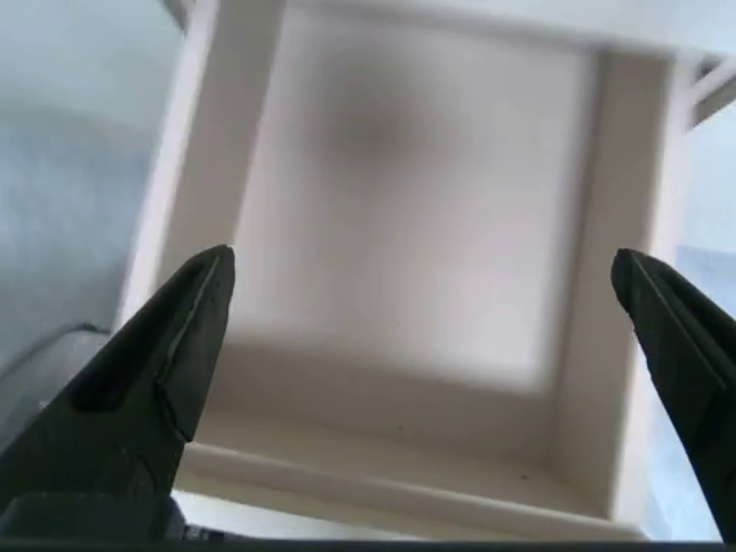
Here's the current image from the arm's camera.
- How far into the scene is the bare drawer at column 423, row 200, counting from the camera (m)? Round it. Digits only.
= 0.48
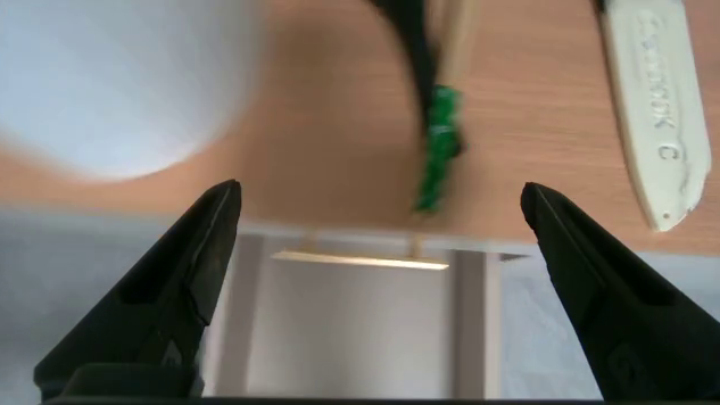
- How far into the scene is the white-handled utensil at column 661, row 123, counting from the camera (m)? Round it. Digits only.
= 0.21
